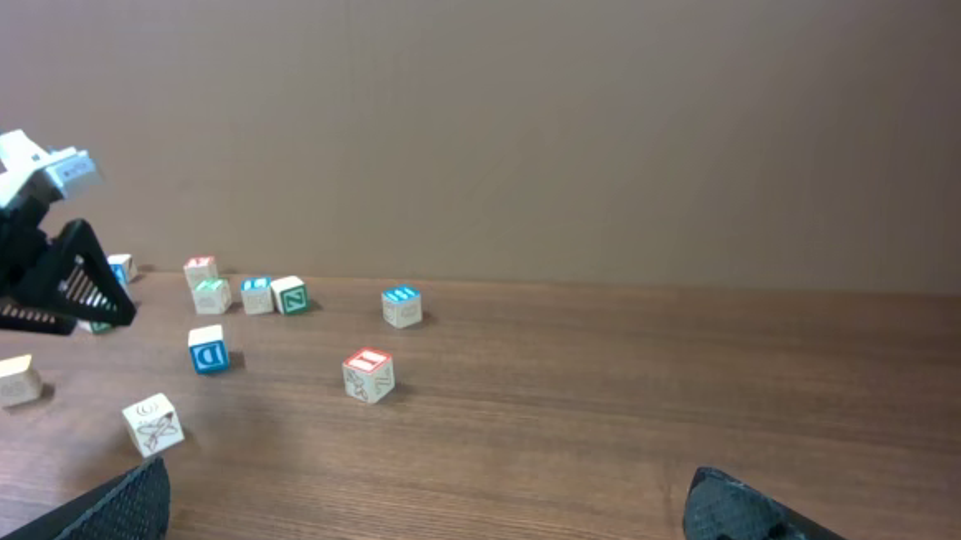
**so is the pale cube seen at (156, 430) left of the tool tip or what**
yep

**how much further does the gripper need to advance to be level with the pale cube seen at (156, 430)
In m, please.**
0.231 m

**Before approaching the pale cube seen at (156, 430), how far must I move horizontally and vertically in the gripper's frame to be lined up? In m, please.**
left: 0.194 m; down: 0.173 m

